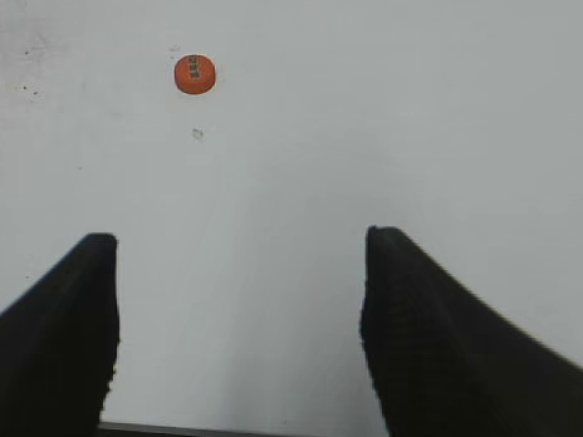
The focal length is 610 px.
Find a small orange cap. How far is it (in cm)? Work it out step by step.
Location: (194, 73)
Edge pixels: (175, 74), (215, 74)
Size in the image = 215 - 175 = 40 px
Actual size ≈ 2.8 cm
Depth = focal length × actual size / size in the image = 610 × 2.8 / 40 = 42.7 cm
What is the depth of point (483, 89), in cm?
44.3
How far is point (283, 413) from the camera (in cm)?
31.2
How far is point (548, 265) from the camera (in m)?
0.36
